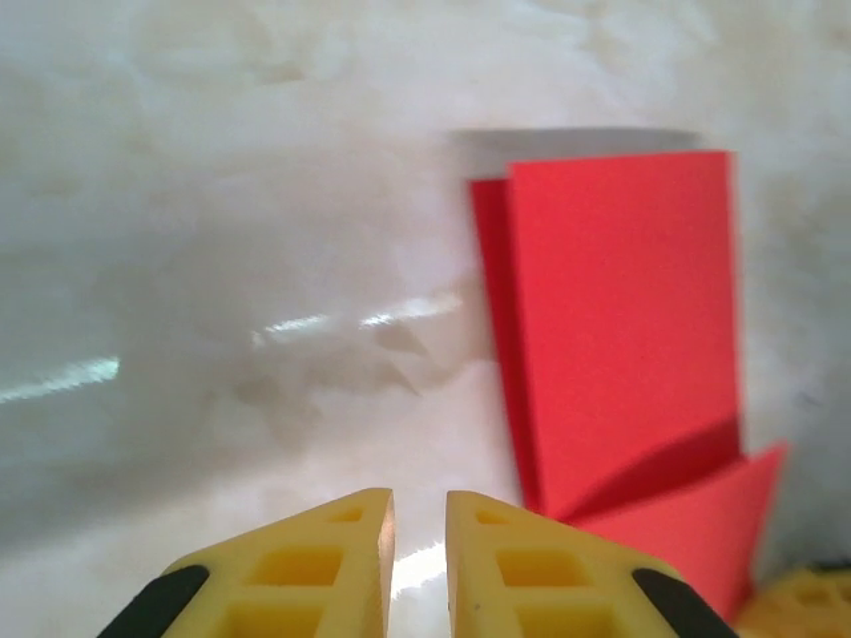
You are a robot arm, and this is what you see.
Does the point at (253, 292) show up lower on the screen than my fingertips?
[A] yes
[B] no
B
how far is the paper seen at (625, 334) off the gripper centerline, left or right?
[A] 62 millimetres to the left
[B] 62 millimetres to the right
B
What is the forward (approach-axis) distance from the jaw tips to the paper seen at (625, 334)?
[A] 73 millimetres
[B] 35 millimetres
A
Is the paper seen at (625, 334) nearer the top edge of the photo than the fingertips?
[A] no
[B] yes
B
